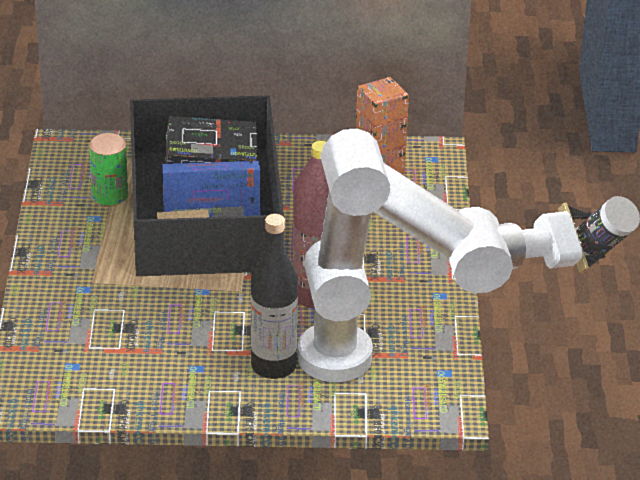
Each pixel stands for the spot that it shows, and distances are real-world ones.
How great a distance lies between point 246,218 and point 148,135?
41.5 centimetres

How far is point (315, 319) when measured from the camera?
3670 mm

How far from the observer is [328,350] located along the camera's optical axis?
12.075 ft

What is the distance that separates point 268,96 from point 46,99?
0.532 metres

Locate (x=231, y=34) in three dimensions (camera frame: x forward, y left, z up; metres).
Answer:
(4.342, 0.173, 0.401)

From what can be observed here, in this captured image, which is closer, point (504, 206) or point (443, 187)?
point (443, 187)

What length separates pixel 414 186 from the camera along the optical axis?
3.509 m

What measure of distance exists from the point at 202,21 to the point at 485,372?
3.390ft

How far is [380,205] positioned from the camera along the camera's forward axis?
3491mm

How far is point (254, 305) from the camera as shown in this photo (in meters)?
3.622

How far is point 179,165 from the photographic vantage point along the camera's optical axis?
4009mm

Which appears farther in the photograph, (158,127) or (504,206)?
(504,206)

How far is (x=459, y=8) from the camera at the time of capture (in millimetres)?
4304

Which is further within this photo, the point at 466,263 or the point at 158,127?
the point at 158,127

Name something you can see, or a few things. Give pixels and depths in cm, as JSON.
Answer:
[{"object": "box", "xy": [213, 188], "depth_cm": 400.3}, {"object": "can", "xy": [108, 169], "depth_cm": 401.4}]

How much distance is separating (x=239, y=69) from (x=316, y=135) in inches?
9.45

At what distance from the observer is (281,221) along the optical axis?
11.612 ft

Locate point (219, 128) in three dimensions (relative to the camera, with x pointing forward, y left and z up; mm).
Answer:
(4057, 183, 203)
